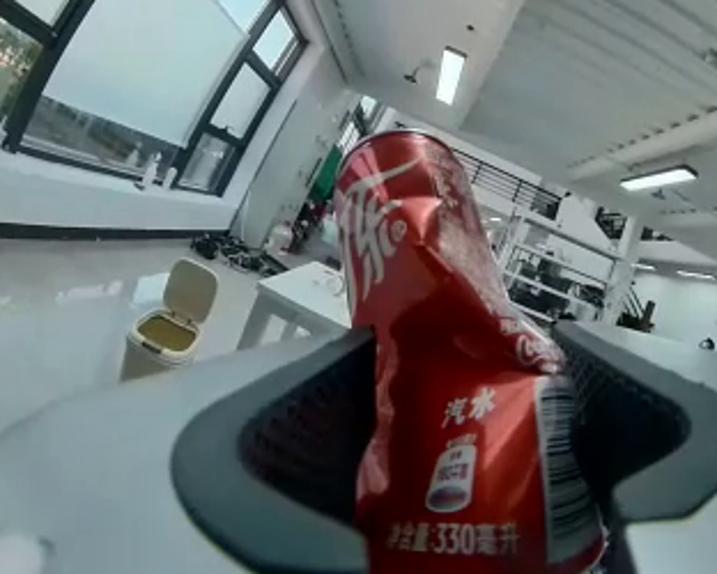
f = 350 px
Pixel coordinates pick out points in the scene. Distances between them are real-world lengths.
- Distance (the spot at x=207, y=76, the spot at x=483, y=70): 2.54 meters
- Euclidean the spot at x=247, y=242–the spot at x=697, y=122: 4.64 meters
- extra depth of the spot at x=247, y=242 over the spot at x=483, y=70: 1.48 meters
- dist the spot at x=619, y=17 to the spot at x=191, y=26: 3.18 meters
- the spot at x=297, y=258 depth value: 4.68 meters
- camera-to-spot at x=697, y=122 distance: 1.74 meters
